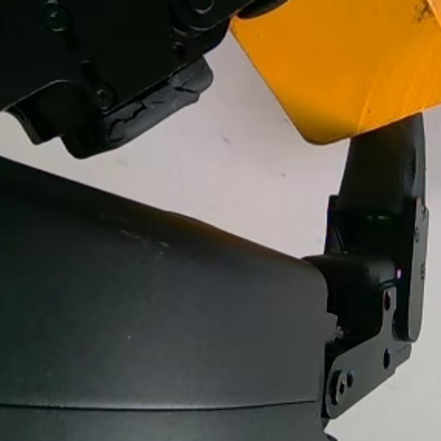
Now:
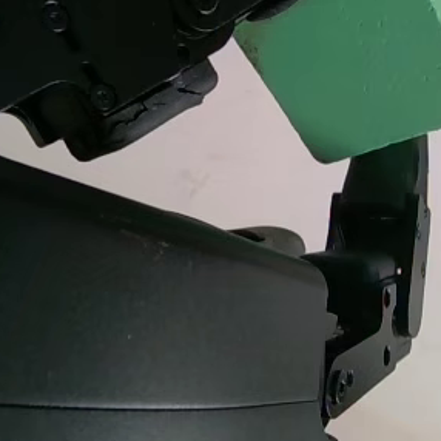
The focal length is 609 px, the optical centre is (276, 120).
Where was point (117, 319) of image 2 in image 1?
on the gripper
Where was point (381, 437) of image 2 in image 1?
out of view
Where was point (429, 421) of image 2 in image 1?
out of view
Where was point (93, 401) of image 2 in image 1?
on the gripper
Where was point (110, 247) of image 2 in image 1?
on the gripper
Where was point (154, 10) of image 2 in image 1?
on the gripper
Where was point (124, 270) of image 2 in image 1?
on the gripper
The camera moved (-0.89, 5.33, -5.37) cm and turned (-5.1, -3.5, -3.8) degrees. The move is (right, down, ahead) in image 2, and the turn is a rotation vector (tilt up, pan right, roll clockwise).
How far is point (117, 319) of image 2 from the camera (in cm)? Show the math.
In image 1: it moves with the camera, so can't triangulate
Estimated depth ≈ 6.5 cm
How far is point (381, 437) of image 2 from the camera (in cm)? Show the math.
In image 1: out of view, so can't triangulate
Estimated depth ≈ 67.4 cm
